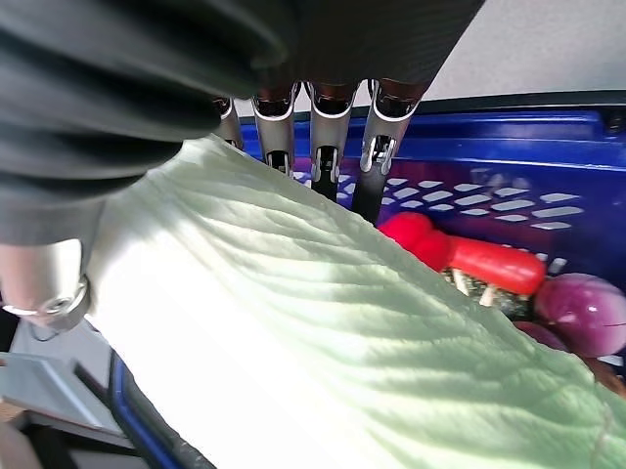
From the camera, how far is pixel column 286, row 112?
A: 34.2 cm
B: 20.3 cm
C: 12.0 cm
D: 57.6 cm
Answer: C
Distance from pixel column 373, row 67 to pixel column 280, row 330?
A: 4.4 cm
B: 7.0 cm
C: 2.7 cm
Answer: B
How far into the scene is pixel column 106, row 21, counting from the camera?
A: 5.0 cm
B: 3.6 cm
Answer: B
